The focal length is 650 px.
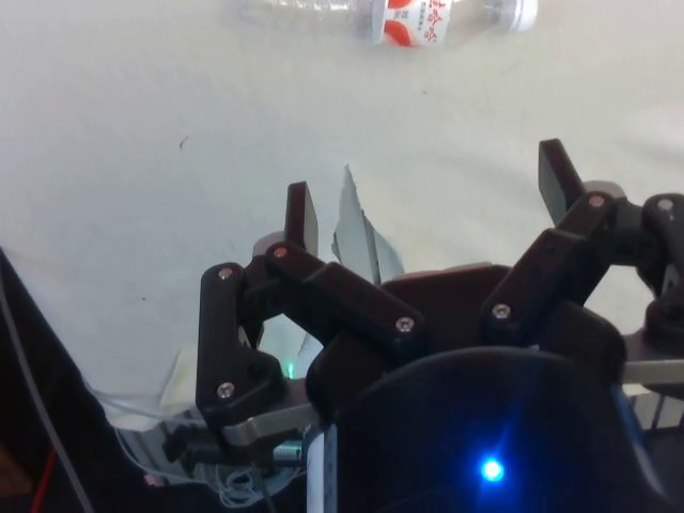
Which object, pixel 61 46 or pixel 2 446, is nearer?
pixel 61 46

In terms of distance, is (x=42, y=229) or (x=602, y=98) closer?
(x=602, y=98)

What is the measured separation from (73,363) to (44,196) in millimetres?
278

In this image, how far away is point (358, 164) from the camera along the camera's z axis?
629 millimetres

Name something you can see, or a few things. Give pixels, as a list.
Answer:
- bottle (395, 14)

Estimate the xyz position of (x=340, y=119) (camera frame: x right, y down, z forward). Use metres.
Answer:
(-0.003, -0.136, 0.597)

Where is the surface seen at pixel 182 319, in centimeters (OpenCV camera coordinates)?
(-18.9, 6.0, 76.0)

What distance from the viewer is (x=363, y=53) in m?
0.557

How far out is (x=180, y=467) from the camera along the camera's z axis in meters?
0.966

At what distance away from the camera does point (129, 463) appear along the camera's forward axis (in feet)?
3.430

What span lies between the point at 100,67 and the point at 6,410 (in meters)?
0.709

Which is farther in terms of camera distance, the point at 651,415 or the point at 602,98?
the point at 651,415

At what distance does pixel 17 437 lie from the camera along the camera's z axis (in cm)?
105.2

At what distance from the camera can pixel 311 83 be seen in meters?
0.574

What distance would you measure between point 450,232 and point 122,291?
0.368 metres

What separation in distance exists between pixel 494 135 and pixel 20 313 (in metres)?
0.563

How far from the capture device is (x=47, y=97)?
1.880 feet

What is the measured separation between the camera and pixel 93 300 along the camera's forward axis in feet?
2.414
